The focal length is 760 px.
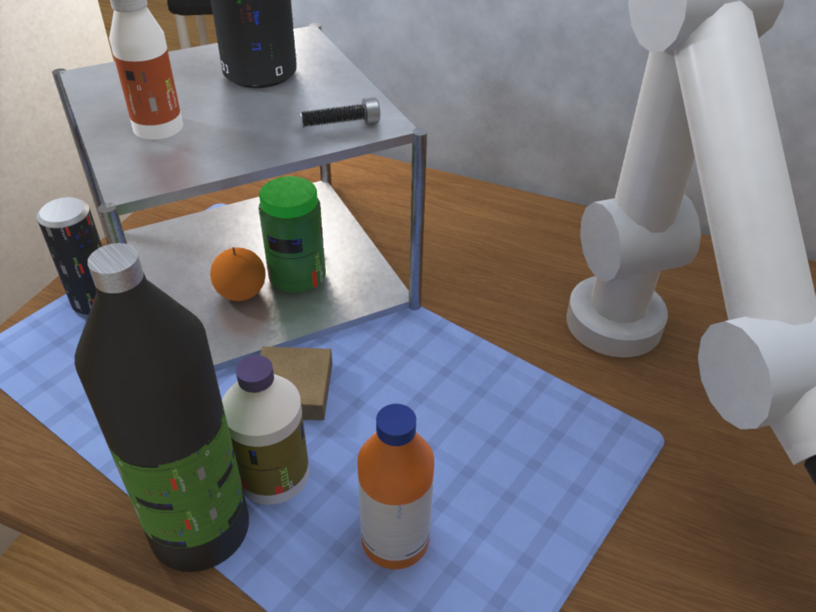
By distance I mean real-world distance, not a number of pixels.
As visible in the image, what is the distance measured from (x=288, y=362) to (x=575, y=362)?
0.31 meters

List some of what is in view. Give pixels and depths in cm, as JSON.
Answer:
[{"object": "can", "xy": [72, 247], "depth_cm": 80.6}]

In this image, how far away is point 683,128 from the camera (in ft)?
2.20

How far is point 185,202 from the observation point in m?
1.05

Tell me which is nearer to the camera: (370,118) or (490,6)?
(370,118)

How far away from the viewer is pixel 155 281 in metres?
0.91

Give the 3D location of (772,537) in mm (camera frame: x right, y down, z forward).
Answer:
(329, 209, 682)

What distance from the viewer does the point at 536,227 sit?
1.02m

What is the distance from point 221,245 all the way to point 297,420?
0.38m

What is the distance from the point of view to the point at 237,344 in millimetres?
831

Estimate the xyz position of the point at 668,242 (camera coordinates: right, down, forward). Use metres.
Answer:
(0.260, -0.063, 0.755)

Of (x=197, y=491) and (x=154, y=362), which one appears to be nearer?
(x=154, y=362)

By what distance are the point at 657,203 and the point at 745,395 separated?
23.4 centimetres

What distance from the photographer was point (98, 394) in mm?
496

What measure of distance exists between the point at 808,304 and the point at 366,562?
0.41m

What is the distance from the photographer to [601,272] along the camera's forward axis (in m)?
0.79

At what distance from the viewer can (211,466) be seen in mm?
575

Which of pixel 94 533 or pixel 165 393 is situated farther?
pixel 94 533
